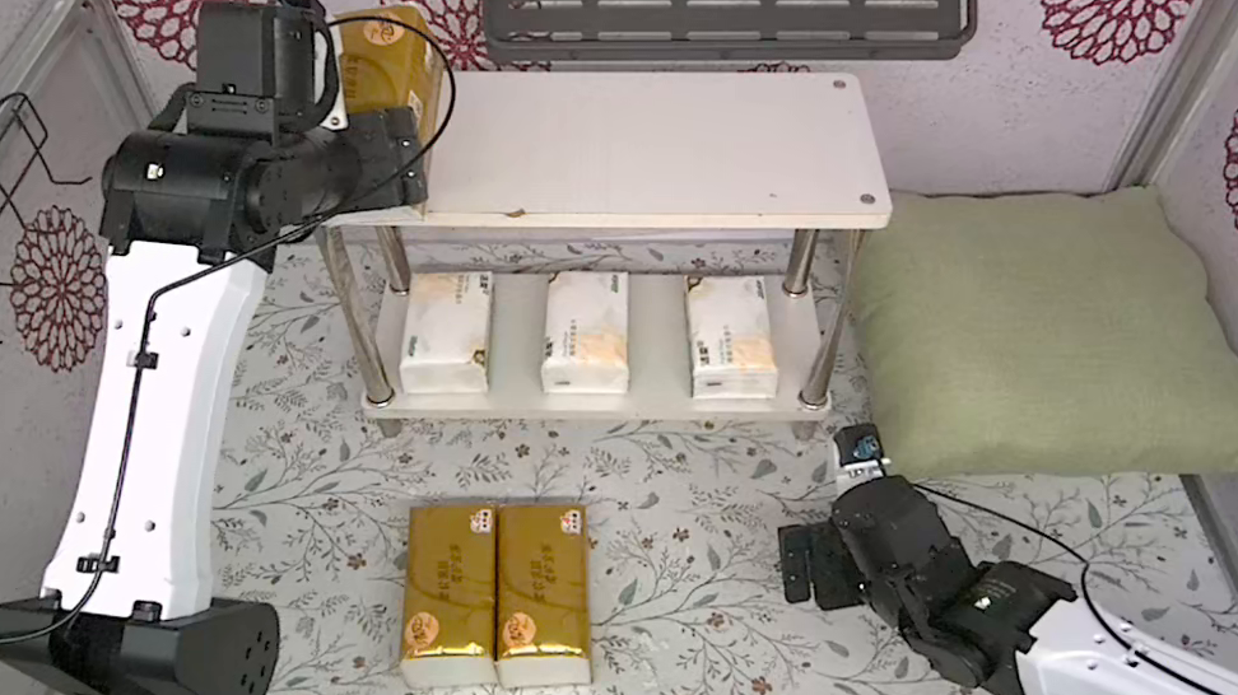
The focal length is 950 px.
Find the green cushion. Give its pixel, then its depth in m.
(997, 335), 0.984 m
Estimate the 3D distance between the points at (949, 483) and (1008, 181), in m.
0.440
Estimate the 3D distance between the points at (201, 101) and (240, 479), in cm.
60.7
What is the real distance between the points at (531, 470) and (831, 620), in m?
0.343
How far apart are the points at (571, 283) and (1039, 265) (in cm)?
51.2
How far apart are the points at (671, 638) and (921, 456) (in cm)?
30.4
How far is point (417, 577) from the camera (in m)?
0.880
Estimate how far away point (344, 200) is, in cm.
64.8
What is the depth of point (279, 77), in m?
0.533
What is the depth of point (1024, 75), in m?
1.113
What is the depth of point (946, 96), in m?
1.128
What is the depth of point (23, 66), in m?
0.883
